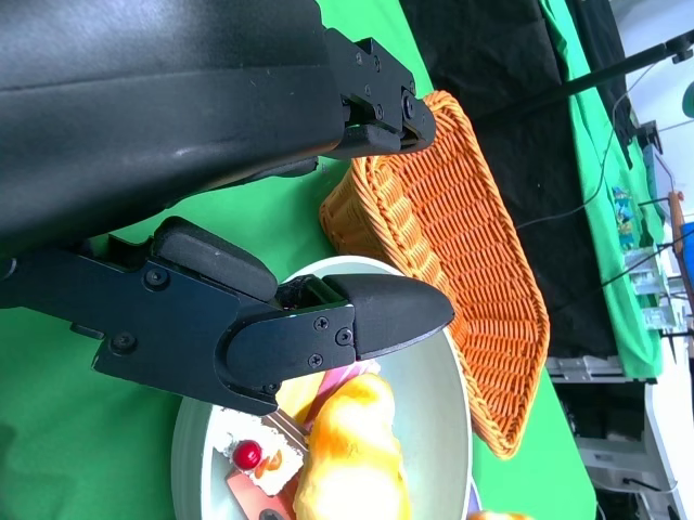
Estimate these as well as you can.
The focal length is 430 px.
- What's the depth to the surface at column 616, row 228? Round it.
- 34 in from the camera.
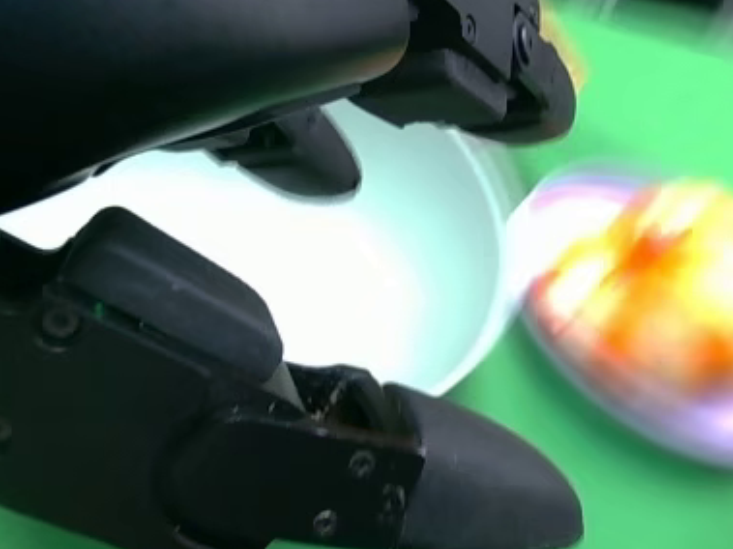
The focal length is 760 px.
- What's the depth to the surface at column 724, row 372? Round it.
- 14 in from the camera.
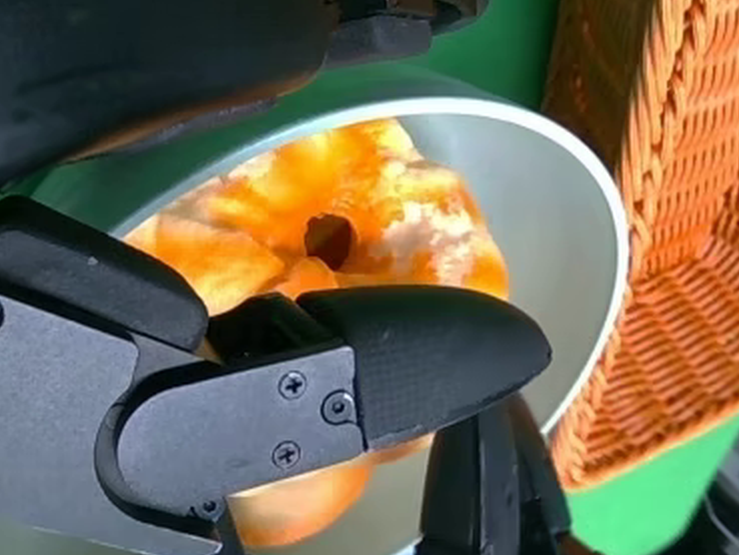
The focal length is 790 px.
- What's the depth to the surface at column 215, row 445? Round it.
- 4 in from the camera.
